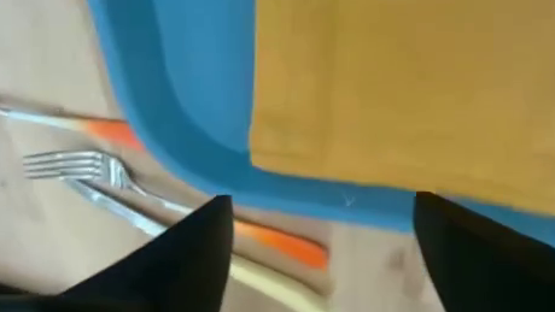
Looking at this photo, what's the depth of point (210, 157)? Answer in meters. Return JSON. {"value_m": 0.229}
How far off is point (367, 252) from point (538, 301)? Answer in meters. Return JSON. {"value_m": 0.194}
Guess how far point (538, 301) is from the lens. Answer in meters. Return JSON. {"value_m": 0.061}
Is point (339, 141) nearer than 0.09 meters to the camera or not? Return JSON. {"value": false}
